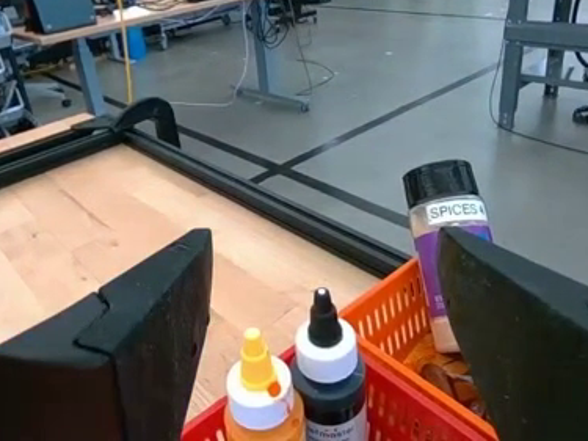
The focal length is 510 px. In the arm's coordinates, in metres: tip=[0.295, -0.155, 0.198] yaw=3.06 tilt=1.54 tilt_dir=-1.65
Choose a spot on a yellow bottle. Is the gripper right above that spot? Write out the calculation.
Yellow bottle: pixel (262, 418)
Going straight down, the gripper lands: below the picture
Offset right in the picture ≈ -0.028 m
Offset up in the picture ≈ 0.053 m
Picture right, in the arm's axes = (cos(yaw), sin(yaw)) = (cos(3.06), sin(3.06)) = (-0.997, 0.082)
Picture up, in the arm's axes = (-sin(yaw), cos(yaw)) = (-0.082, -0.997)
Move = offset right × picture right + offset up × picture up = -0.028 × (-0.997, 0.082) + 0.053 × (-0.082, -0.997) = (0.024, -0.055) m
Goal = tip + move = (0.295, -0.155) + (0.024, -0.055) = (0.319, -0.210) m
Distance to move = √(0.024² + (-0.055)²) = 0.060 m
Lined up (within 0.02 m)? 0.060 ≥ 0.02, so no
